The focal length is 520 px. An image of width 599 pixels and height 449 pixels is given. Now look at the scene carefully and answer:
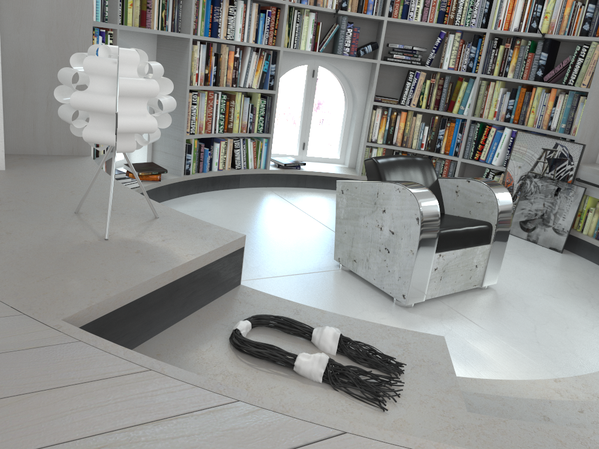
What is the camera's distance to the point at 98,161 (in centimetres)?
302

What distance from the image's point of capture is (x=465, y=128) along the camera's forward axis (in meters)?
4.76

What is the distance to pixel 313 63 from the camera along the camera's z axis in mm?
5165

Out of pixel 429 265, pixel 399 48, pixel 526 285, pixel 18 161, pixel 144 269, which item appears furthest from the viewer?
pixel 399 48

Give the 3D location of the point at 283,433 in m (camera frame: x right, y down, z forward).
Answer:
(-0.03, 0.36, 0.82)

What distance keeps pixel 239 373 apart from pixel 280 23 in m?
3.86

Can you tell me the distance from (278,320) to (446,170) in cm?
386

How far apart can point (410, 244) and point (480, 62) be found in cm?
258

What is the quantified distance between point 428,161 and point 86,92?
2.51m

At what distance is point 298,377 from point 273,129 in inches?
145

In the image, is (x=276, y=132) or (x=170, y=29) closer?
(x=170, y=29)

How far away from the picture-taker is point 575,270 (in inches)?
150

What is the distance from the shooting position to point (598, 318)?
306 centimetres

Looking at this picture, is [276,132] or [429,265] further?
[276,132]

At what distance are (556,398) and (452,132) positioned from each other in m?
3.30

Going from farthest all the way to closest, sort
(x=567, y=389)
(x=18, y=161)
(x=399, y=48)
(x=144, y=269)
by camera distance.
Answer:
1. (x=399, y=48)
2. (x=18, y=161)
3. (x=567, y=389)
4. (x=144, y=269)

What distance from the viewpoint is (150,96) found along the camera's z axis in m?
1.42

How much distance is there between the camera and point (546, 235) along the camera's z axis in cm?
424

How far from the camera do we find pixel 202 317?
1465 millimetres

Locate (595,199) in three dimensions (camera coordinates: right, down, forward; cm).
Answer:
(235, -8, 413)

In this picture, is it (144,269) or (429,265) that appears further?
(429,265)

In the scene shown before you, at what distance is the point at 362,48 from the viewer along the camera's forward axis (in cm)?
482

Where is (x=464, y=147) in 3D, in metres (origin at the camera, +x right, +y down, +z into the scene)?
(1.54, -0.57, 4.84)
